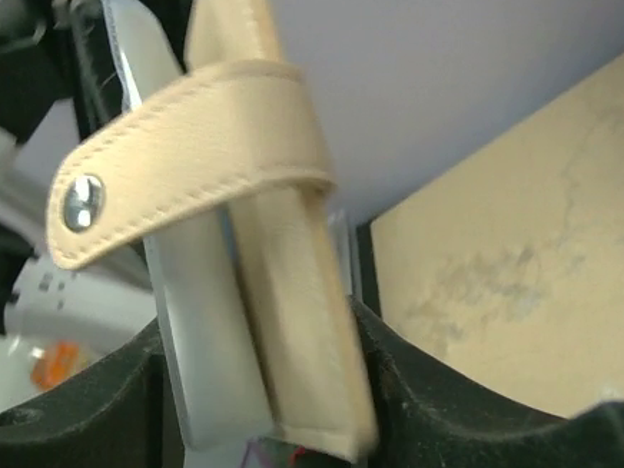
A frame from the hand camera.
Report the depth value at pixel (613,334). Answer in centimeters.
43.7cm
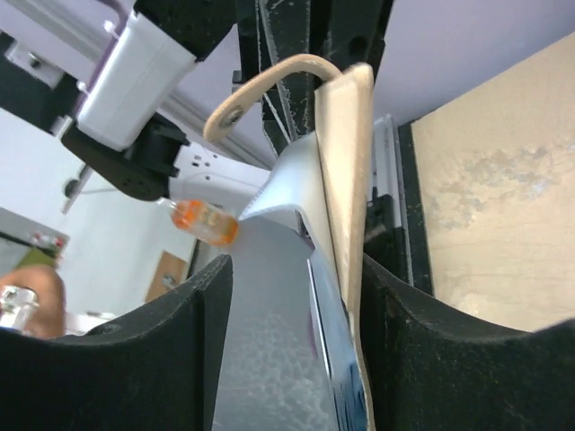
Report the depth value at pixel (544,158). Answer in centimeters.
44.0cm
